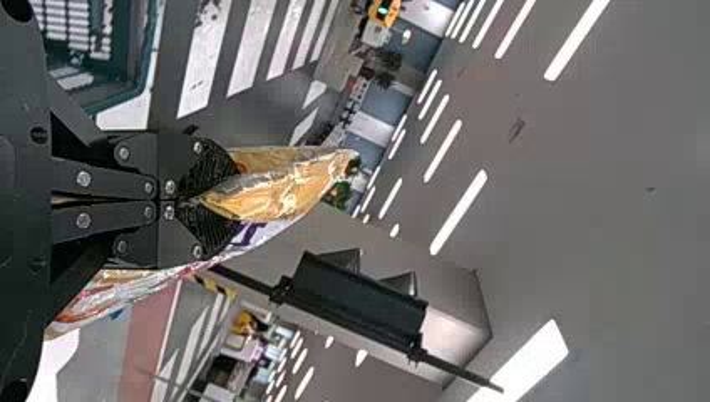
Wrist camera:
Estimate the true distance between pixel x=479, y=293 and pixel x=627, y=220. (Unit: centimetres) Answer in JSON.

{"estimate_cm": 138.6}

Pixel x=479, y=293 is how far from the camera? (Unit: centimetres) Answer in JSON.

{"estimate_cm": 309.1}

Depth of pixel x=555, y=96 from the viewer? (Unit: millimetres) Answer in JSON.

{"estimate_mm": 3399}

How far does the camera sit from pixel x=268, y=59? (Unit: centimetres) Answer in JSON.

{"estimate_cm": 369.7}

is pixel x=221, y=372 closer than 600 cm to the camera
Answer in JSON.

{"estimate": false}

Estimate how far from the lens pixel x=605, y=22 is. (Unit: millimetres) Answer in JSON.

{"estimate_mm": 3110}

